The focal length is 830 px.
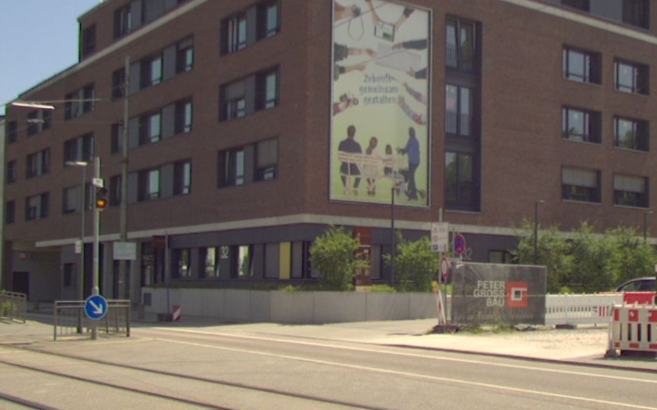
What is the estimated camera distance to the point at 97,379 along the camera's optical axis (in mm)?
13047

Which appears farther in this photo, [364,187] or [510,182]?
[510,182]

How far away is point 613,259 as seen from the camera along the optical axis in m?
38.1

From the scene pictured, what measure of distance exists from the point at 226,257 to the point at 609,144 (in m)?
19.9

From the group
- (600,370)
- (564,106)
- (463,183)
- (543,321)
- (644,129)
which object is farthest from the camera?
(644,129)

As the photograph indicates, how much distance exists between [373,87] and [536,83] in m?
9.29

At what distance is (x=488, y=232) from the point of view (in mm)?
36876

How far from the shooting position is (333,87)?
109ft

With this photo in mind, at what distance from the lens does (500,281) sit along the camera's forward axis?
2533cm

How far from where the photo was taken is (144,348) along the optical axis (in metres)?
18.8

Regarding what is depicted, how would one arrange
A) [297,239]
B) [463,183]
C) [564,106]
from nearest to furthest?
[297,239] → [463,183] → [564,106]

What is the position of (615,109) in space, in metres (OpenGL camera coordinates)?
(14.66, 4.73, -41.91)

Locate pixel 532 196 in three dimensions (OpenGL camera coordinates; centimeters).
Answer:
(958, 40, -3860)

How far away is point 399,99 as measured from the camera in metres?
34.9

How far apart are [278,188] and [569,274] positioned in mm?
14492

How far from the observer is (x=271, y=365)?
15.1 meters

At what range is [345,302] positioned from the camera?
100 ft

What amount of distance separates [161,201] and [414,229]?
14.1m

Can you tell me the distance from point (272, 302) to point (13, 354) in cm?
1459

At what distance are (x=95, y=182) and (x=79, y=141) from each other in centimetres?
395

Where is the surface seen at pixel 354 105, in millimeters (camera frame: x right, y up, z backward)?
(1074, 3861, -33662)

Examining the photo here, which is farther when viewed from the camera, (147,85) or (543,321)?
(147,85)

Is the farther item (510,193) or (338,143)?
(510,193)
